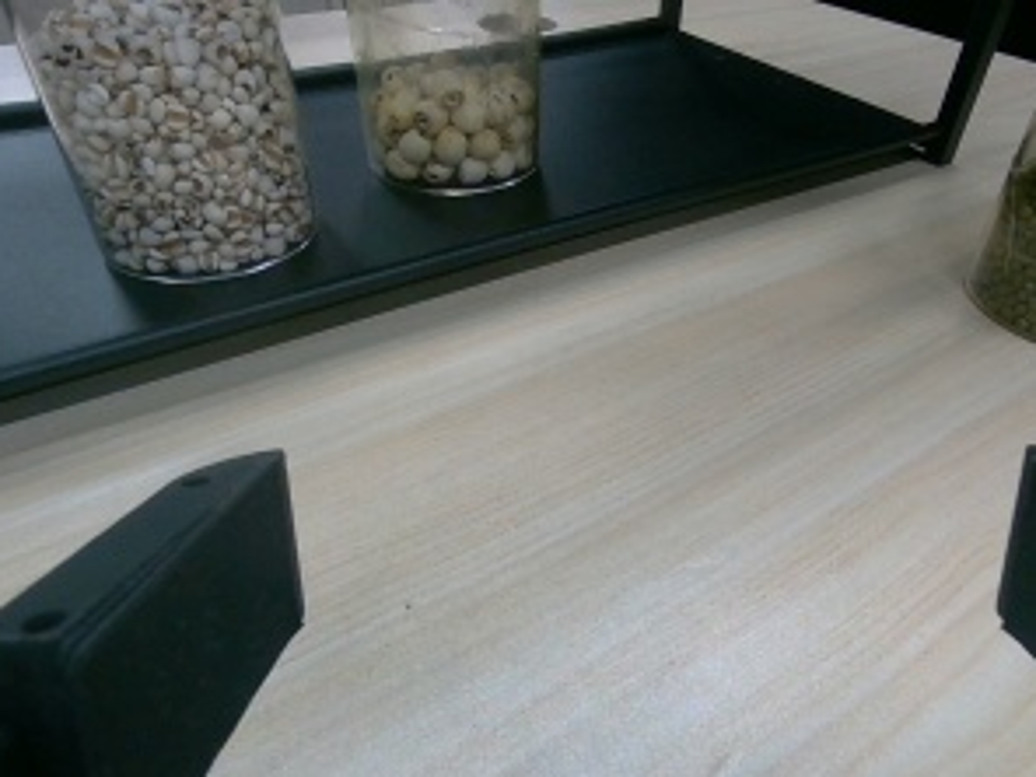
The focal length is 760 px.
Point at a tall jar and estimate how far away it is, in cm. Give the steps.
Position in the image: (162, 78)
Edges: (66, 149), (296, 103)
Size in the image = sqrt((296 - 66)**2 + (149 - 103)**2) = 235 px
Physical size ~ 5.9 cm
Distance from the camera = focal length * physical size / size in the image = 760 * 5.9 / 235 = 19.1 cm
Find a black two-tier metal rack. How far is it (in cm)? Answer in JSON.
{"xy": [1, 327], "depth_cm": 19.7}
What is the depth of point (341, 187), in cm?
27.1
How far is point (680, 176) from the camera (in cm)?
29.1
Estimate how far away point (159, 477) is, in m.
0.174
